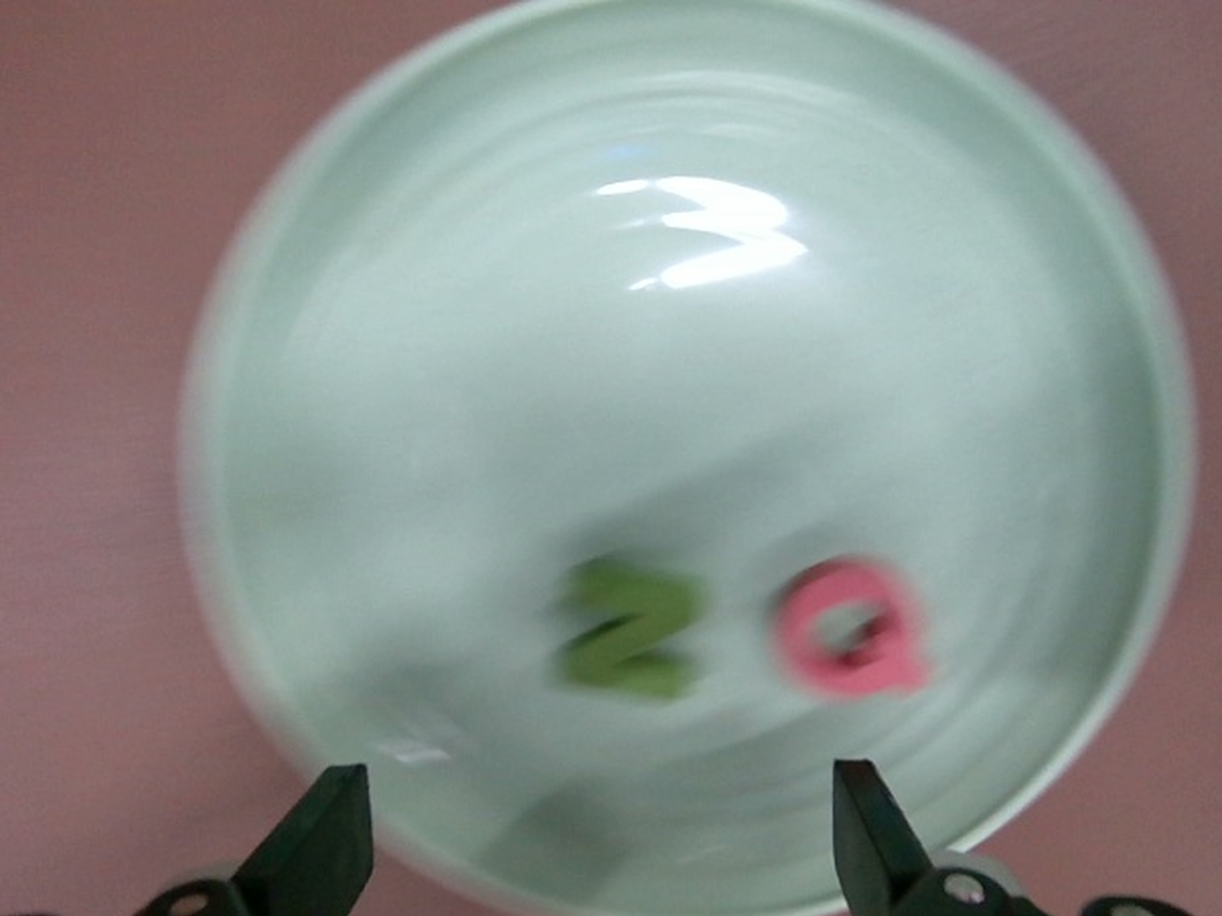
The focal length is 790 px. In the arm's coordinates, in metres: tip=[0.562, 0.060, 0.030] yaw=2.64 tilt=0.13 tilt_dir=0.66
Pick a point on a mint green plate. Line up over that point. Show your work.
Mint green plate: at (722, 292)
Where the gripper would land: (613, 709)
Gap right in the image ≈ 0.026 m
Gap up in the image ≈ 0.099 m
Image right, in the arm's axes = (cos(yaw), sin(yaw)) = (cos(2.64), sin(2.64)) = (-0.877, 0.481)
Image up, in the arm's axes = (-sin(yaw), cos(yaw)) = (-0.481, -0.877)
Move = gap right × image right + gap up × image up = 0.026 × (-0.877, 0.481) + 0.099 × (-0.481, -0.877) = (-0.070, -0.074) m
Goal = tip + move = (0.562, 0.060) + (-0.070, -0.074) = (0.492, -0.014) m
Length of the move = √((-0.070)² + (-0.074)²) = 0.102 m
Lined up before the move (within 0.02 m)? 0.102 ≥ 0.02, so no
